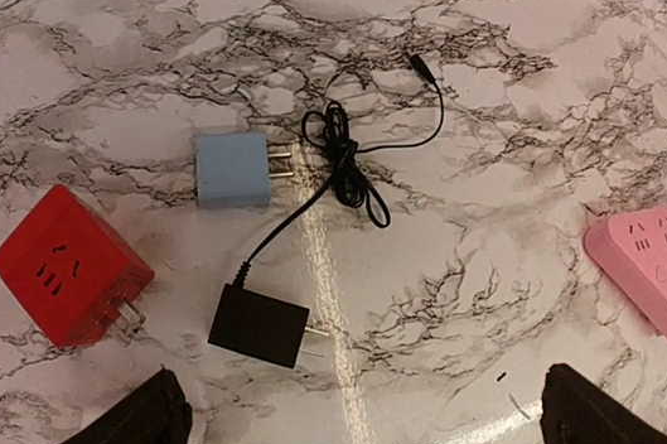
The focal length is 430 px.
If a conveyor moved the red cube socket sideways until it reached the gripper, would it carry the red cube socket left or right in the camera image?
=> right
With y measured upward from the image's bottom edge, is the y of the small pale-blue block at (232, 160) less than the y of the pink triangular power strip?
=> no
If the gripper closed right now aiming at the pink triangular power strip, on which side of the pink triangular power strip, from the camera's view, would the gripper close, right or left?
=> left
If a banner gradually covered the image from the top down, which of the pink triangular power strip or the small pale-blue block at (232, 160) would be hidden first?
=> the small pale-blue block
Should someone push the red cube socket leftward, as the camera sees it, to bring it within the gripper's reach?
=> no
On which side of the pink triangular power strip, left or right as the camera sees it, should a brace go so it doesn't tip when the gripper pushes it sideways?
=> right
